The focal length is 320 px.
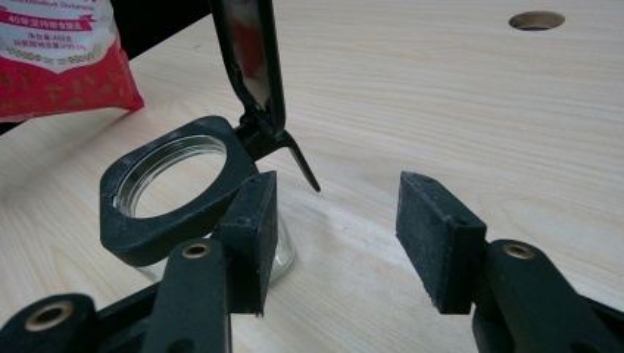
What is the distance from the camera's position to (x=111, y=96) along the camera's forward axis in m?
0.368

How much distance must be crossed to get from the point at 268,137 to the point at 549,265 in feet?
0.412

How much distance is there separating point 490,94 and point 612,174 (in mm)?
107

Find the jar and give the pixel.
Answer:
[165, 180]

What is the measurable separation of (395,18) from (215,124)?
1.118ft

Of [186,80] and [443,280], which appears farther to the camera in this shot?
[186,80]

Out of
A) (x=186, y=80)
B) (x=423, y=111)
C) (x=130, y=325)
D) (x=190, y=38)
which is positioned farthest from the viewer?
(x=190, y=38)

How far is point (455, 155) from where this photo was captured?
0.230m

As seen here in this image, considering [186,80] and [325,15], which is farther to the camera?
[325,15]

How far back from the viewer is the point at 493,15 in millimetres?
364

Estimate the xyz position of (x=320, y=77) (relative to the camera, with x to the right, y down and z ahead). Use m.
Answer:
(0.010, -0.109, 0.353)

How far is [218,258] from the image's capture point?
65 millimetres

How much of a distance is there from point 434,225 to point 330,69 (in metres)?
0.313

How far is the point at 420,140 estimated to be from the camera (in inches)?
9.80

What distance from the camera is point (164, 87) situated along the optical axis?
0.430 meters

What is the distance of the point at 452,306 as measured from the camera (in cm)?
7.7

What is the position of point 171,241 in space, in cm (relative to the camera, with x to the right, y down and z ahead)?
(-5.7, 2.7, 13.1)

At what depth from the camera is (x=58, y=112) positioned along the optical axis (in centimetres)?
34.1
